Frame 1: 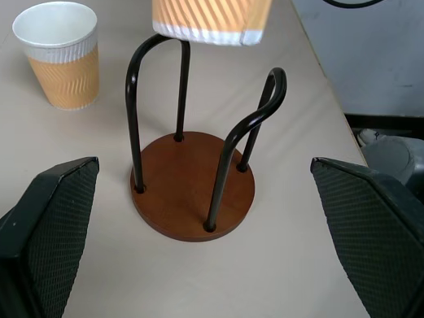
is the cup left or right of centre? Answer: left
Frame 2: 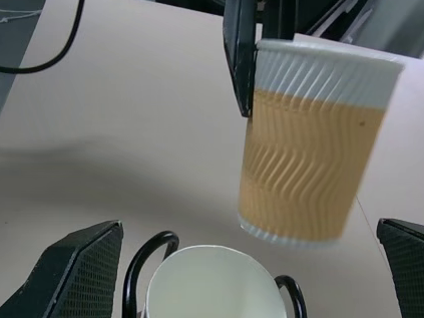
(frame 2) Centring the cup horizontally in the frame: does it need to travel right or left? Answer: left
